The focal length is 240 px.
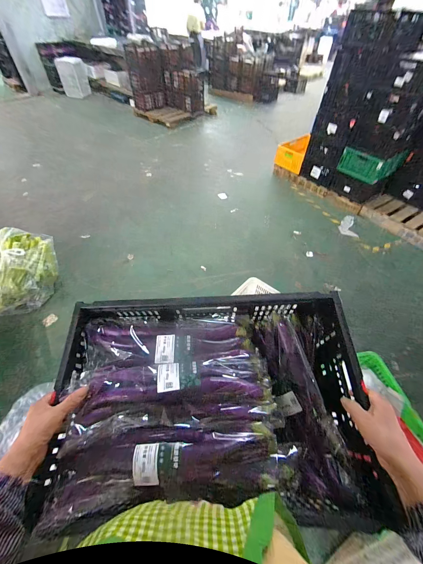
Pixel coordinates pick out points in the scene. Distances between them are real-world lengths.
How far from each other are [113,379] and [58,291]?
1.825 m

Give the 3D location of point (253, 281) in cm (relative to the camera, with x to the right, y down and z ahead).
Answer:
(29.8, -0.4, 166.8)

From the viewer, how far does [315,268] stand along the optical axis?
90.47 inches

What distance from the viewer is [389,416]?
0.372 metres

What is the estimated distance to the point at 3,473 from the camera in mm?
340

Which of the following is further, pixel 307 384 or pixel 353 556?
pixel 353 556

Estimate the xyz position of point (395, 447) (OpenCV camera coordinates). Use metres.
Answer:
(0.272, 0.245, 0.352)

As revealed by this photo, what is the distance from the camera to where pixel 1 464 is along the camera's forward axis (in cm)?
34.7

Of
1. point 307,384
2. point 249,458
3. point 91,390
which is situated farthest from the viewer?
point 307,384

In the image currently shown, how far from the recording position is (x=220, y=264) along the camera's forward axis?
235.9 cm

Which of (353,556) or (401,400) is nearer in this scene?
(353,556)

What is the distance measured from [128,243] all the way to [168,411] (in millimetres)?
2313

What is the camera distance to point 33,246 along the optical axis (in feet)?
5.838

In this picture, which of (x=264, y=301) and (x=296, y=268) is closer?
(x=264, y=301)

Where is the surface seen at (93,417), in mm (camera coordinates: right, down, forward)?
(-212, 244, 428)

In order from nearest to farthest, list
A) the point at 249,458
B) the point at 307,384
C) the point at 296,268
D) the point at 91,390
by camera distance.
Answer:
the point at 249,458, the point at 91,390, the point at 307,384, the point at 296,268

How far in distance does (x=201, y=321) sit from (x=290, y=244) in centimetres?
213.2

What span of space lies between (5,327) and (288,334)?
2007mm

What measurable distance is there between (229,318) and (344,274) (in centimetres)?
199.7

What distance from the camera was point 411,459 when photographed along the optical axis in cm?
33.6

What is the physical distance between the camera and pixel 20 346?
1583 mm

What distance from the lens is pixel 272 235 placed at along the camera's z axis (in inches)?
104.16

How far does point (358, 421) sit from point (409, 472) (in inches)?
3.14
